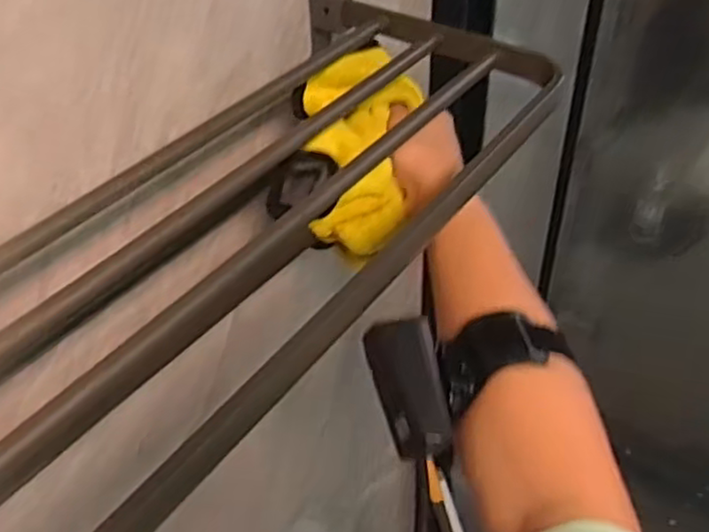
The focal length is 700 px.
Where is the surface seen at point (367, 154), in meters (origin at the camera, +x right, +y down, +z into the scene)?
(0.007, -0.059, 0.369)

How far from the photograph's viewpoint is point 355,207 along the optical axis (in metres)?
0.43

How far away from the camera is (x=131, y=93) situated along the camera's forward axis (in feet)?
1.36

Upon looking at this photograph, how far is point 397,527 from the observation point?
127.8cm

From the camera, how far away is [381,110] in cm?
47.5

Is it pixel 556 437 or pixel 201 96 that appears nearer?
pixel 556 437

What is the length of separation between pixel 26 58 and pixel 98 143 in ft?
0.22

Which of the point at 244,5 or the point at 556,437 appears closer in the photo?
the point at 556,437

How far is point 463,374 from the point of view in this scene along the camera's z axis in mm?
364

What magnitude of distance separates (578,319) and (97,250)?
143.3cm

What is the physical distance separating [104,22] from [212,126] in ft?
0.26

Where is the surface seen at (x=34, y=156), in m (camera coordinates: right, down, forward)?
(-0.172, -0.059, 0.377)

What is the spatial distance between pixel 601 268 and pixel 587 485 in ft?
4.36

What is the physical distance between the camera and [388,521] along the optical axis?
1290mm

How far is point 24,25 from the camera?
0.35m

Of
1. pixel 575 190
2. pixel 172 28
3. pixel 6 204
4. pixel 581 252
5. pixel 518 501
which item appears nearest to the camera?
pixel 518 501

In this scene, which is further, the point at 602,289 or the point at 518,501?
the point at 602,289

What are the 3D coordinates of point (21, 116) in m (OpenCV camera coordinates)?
(-0.172, -0.077, 0.363)

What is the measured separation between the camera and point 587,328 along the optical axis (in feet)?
5.11

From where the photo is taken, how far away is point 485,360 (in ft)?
1.17

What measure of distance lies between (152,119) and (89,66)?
5.6cm

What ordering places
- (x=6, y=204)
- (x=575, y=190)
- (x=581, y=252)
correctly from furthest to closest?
1. (x=581, y=252)
2. (x=575, y=190)
3. (x=6, y=204)

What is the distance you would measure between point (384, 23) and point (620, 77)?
80.0 centimetres
